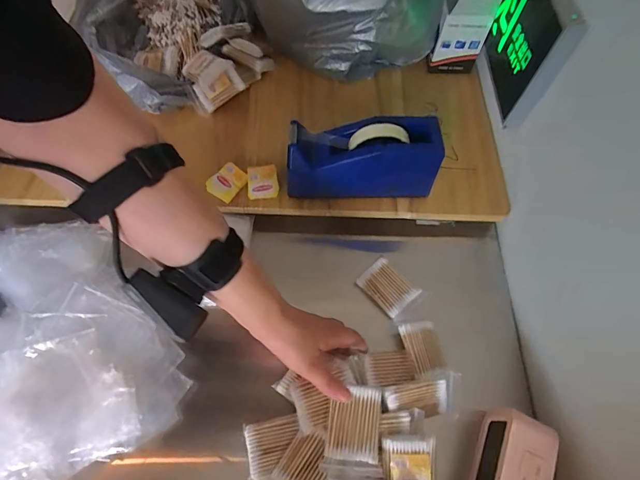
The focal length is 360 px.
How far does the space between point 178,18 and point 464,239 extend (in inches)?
23.69

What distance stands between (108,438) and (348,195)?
0.412 metres

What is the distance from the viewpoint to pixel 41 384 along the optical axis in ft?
1.350

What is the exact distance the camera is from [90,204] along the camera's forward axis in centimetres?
26.6

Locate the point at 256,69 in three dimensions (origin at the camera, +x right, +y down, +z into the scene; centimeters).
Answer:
(-10.8, -28.9, 61.3)

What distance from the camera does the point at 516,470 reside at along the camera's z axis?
35.9cm

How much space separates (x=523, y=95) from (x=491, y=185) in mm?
127

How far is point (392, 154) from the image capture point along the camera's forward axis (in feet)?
1.518

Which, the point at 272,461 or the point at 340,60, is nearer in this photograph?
the point at 272,461

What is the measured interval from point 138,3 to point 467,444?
93.5cm

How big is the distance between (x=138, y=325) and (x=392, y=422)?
0.329 metres

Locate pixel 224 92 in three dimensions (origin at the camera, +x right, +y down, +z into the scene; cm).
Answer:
(-15.2, -23.5, 57.9)

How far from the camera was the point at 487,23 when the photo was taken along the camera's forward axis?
22.28 inches

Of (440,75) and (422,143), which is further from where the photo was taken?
(440,75)

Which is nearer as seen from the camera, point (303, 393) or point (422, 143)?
point (303, 393)

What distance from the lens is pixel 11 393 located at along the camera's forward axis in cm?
40.4

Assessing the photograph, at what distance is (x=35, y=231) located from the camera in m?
0.518

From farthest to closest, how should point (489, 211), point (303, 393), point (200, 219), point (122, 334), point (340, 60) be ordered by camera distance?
point (340, 60) → point (489, 211) → point (122, 334) → point (303, 393) → point (200, 219)

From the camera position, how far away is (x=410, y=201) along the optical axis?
527 millimetres

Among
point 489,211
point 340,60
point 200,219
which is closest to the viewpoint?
point 200,219

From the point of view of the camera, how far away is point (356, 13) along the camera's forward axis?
53.3 centimetres

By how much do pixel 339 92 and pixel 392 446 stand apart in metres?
0.550

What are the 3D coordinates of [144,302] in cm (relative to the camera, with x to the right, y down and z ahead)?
(-14.3, 5.1, 29.5)
